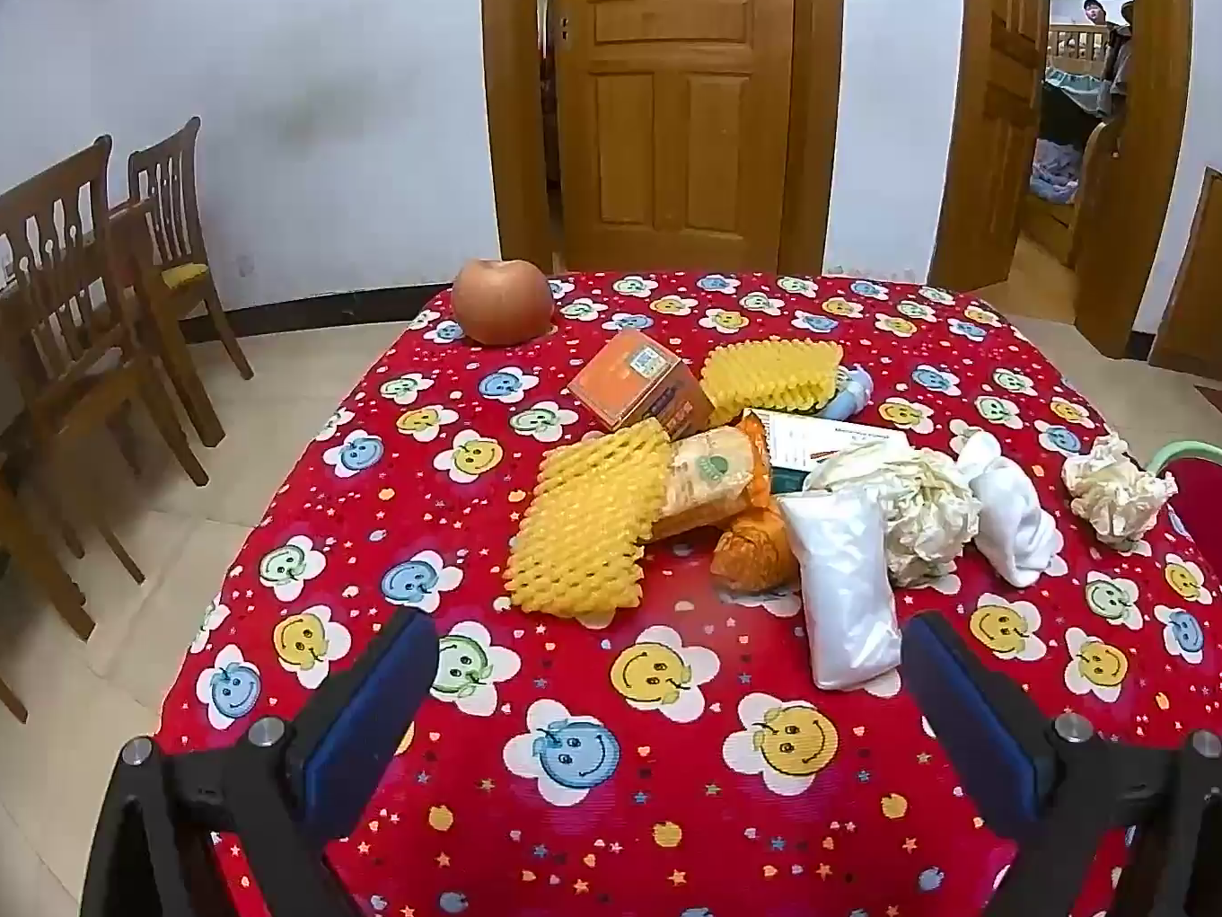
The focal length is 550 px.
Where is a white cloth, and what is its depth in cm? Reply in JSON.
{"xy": [1016, 538], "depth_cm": 20.4}
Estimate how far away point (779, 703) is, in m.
0.178
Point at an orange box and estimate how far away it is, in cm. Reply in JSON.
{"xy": [632, 380], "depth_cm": 24.7}
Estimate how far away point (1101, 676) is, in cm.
17.0
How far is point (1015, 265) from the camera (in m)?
2.357
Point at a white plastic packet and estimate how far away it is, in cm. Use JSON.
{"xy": [837, 530], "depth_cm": 17.5}
